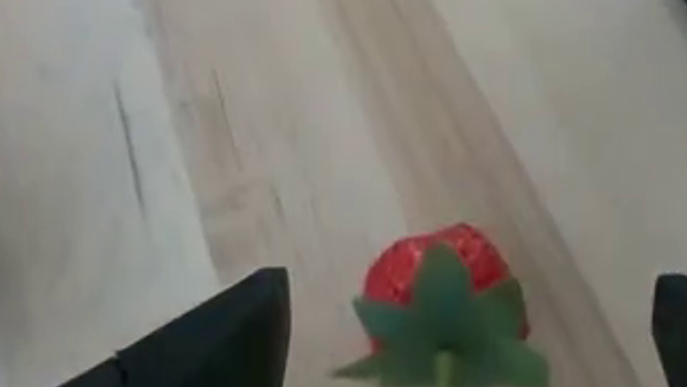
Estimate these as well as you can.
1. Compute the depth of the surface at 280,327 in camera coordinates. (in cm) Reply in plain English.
Along the camera's viewing axis, the surface at 280,327 is 10.2 cm out.
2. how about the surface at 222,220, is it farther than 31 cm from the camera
no
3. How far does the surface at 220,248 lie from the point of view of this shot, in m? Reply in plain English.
Relative to the camera, the surface at 220,248 sits at a depth of 0.159 m.
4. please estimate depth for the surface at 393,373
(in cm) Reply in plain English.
The distance from the camera to the surface at 393,373 is 13.4 cm.
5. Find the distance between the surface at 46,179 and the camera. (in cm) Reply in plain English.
The surface at 46,179 lies at roughly 16.7 cm from the camera.
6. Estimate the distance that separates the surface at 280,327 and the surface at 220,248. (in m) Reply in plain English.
The distance separating the surface at 280,327 and the surface at 220,248 is roughly 0.060 m.
